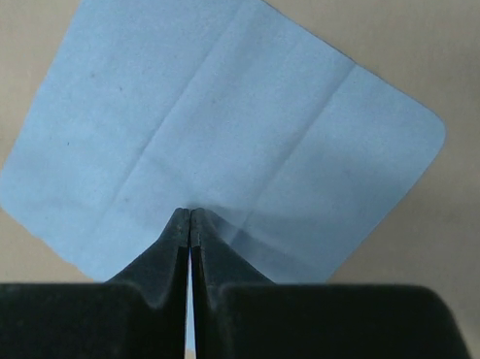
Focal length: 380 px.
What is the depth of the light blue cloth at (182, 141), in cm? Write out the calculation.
Real size ≈ 13.4 cm
Opposite edges: (56, 57), (349, 253)
Apparent size = sqrt((349 - 56)^2 + (253 - 57)^2) = 353 px
Depth = focal length * real size / apparent size = 380 * 13.4 / 353 = 14.4 cm
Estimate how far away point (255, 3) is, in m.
0.125
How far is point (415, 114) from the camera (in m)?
0.123
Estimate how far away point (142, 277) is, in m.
0.081
